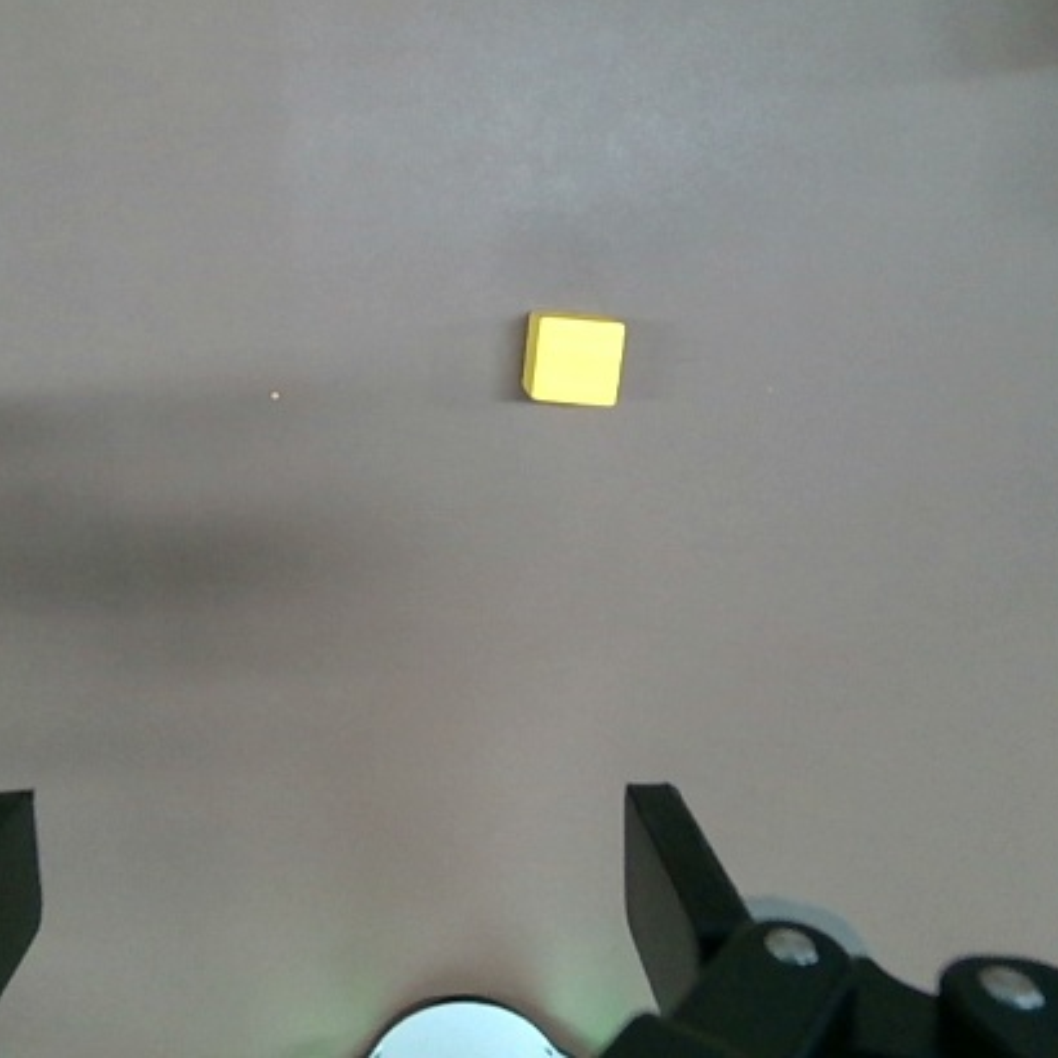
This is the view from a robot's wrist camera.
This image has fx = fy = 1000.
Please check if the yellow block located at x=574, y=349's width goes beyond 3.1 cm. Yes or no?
Yes

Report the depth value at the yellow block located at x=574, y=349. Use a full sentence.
Relative to the camera, the yellow block located at x=574, y=349 sits at a depth of 579 mm.

